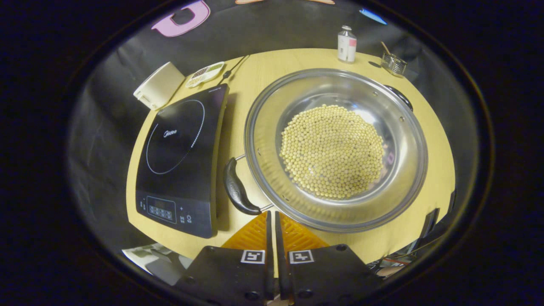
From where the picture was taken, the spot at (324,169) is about 20.6 cm away.
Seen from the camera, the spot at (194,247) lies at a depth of 18.7 cm.
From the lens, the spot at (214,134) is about 21.0 cm away.
